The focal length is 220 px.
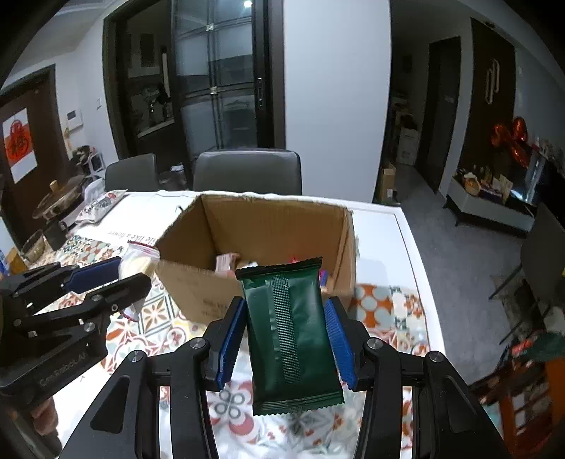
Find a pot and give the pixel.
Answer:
(58, 204)

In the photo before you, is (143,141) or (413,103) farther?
(413,103)

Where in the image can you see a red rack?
[530, 381]

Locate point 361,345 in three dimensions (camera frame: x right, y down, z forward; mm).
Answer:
(30, 40, 75)

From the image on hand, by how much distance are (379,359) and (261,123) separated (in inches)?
58.20

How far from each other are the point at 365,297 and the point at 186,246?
30.8 cm

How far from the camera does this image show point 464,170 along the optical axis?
5.226 feet

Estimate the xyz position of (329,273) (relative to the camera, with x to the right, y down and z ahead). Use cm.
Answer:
(7.7, 5.2, 37.5)

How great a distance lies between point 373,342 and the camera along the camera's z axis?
0.240 ft

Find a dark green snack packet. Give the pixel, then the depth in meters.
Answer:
(290, 335), 0.105 meters

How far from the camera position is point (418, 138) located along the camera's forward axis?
2630 millimetres

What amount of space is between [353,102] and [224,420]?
4.565ft

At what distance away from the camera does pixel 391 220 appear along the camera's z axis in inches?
21.05

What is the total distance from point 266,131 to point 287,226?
1212 millimetres

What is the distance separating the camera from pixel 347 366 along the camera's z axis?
0.071 meters

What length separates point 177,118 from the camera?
131.4 cm

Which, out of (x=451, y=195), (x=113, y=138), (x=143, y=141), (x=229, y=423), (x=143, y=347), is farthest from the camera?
(x=451, y=195)

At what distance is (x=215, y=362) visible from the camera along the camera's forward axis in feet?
0.223

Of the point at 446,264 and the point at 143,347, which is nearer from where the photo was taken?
the point at 143,347

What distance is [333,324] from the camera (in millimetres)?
98

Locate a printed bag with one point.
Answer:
(101,204)
